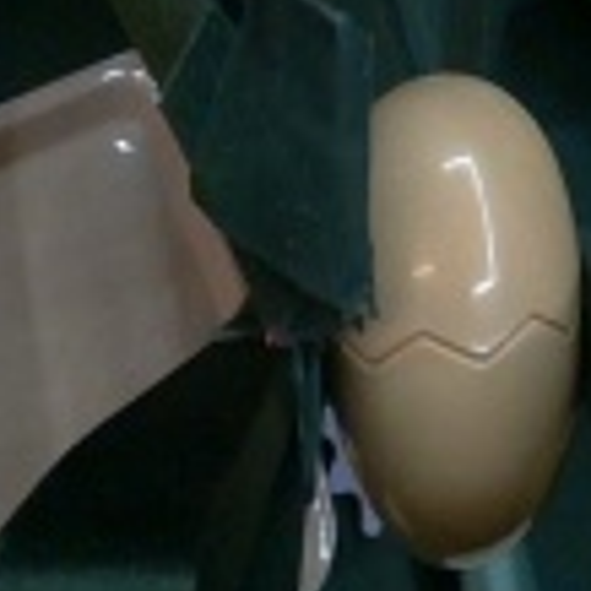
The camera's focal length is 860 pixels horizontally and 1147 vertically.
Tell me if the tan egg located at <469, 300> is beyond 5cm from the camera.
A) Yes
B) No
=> A
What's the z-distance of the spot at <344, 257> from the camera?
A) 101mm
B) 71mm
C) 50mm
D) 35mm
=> A
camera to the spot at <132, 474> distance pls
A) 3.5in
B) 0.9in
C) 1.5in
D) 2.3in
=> A
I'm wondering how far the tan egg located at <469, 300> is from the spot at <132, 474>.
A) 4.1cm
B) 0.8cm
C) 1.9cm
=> A
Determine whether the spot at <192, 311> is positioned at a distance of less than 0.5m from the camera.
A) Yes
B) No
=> A
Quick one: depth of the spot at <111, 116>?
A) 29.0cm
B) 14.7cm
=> A
